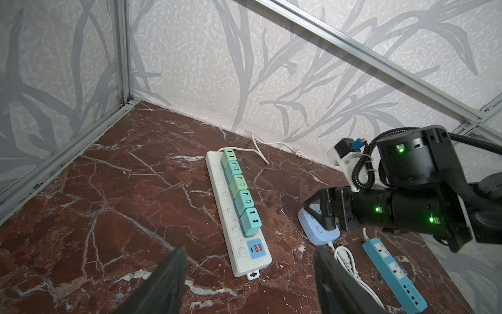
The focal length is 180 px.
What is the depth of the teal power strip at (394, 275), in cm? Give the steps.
True span ≈ 5.5 cm
Edges: (385, 282), (402, 270)
Apparent span = sqrt((402 - 385)^2 + (282 - 270)^2) = 21 px
Distance = focal length * true span / apparent span = 180 * 5.5 / 21 = 47.1 cm
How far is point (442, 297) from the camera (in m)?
0.50
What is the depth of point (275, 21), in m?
0.50
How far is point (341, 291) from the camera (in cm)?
6.6
